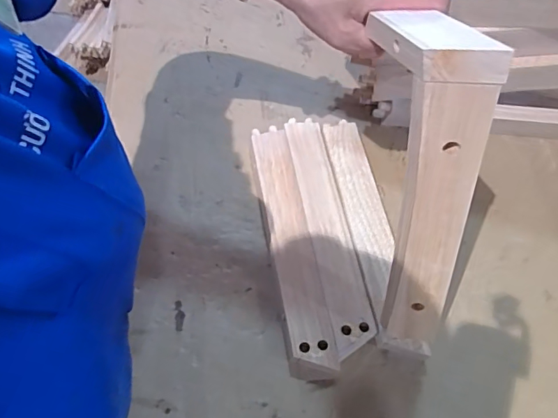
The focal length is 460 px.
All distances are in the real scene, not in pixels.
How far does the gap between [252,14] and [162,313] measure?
1.604 feet

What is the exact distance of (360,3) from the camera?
346 millimetres

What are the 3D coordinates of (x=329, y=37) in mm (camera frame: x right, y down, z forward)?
(40, -136, 367)

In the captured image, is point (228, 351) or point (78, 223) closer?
point (78, 223)

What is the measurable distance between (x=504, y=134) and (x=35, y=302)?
1.939 ft

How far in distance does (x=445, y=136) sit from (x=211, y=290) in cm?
28.5

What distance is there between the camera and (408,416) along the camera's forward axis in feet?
1.420

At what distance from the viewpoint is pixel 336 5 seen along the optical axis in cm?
35.1

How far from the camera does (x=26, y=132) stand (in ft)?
0.734

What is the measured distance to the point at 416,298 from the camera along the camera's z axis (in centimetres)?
40.4

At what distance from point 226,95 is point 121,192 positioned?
38.7 cm

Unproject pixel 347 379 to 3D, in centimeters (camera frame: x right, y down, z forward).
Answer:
(6.6, 16.3, 44.5)

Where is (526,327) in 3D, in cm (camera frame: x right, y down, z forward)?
(25.6, 12.3, 48.6)

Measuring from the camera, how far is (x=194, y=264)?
501mm

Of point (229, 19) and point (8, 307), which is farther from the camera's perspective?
point (229, 19)

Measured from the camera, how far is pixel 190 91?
626 millimetres

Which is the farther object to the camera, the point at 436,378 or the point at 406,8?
the point at 436,378

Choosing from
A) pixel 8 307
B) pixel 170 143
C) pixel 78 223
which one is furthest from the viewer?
pixel 170 143

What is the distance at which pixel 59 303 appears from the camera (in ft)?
0.751

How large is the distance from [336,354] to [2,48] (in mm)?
358

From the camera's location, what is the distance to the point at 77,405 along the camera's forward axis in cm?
23.5

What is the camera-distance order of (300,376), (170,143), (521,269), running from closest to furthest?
(300,376) → (521,269) → (170,143)

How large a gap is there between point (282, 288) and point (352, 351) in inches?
3.53
